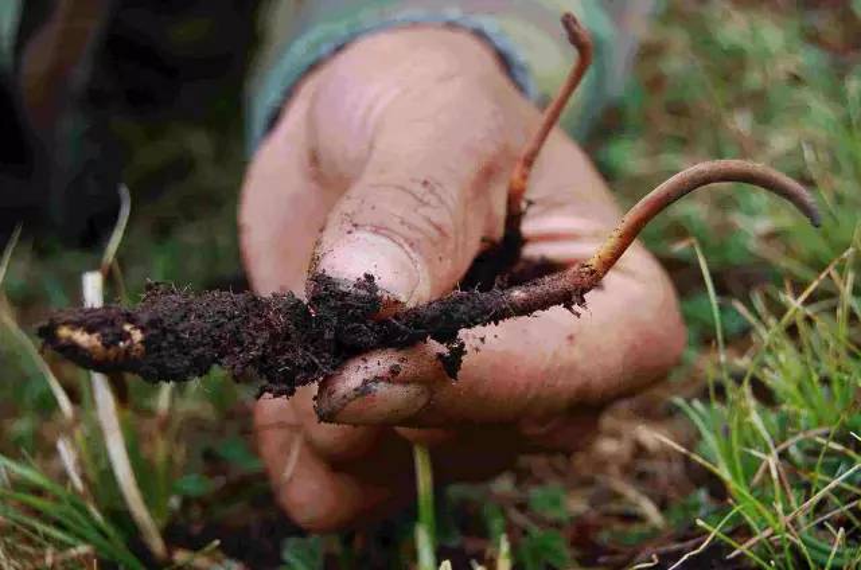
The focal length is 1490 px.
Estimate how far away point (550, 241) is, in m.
0.334
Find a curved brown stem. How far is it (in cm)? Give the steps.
Pixel: (603, 261)
Endpoints: (413, 330), (776, 172)
Apparent span = sqrt((776 - 413)**2 + (330 - 172)**2) = 396 px
Physical span ~ 6.8 cm
Distance from the camera = focal length * physical span / apparent span = 1490 * 6.8 / 396 = 25.6 cm
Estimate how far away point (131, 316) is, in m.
0.246
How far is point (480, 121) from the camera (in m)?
0.321
